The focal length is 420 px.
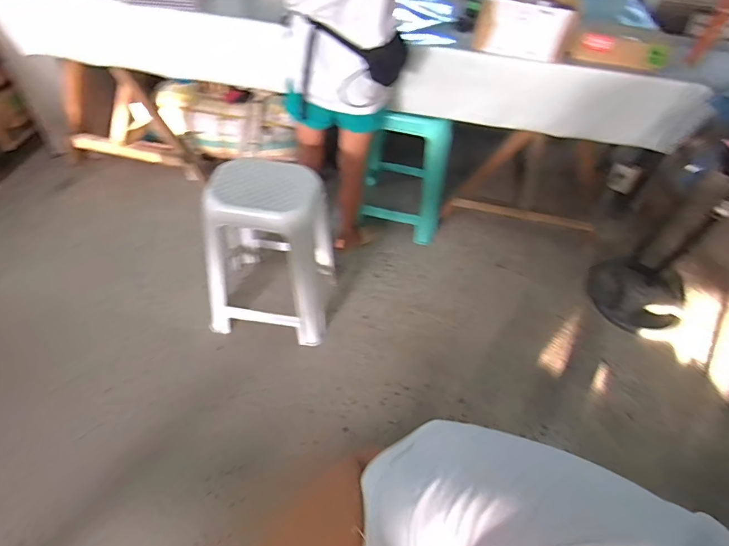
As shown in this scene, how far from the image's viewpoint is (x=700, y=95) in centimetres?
142.9

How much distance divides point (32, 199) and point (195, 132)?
94.4 cm

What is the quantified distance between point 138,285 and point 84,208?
880 mm

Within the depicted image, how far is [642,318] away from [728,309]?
49.3 centimetres

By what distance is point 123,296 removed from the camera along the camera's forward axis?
174.6 cm

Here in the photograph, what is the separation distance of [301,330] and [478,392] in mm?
717

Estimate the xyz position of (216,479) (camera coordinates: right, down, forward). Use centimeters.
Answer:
(-46.9, 65.3, 133.7)

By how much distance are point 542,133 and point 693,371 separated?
1.245 meters

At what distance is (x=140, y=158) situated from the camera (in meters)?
2.125

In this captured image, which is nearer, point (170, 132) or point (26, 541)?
point (26, 541)

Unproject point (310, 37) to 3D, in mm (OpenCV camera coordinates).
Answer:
(-156, -685, 1228)

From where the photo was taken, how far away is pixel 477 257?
2163mm

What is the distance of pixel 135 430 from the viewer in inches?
55.49

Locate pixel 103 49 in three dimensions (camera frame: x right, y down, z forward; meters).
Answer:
(-1.179, -1.008, 1.908)

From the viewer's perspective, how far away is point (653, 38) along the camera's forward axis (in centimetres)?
189.1

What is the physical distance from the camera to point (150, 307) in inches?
66.28

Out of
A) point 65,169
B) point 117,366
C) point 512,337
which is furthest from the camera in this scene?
point 65,169

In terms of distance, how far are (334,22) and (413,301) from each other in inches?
43.12

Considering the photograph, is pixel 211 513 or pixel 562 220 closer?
pixel 211 513

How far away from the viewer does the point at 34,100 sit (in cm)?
211.2

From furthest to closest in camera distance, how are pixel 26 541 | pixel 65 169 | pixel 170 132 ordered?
pixel 65 169 → pixel 170 132 → pixel 26 541

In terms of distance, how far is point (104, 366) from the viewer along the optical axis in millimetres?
1539

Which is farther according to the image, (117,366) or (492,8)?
(117,366)
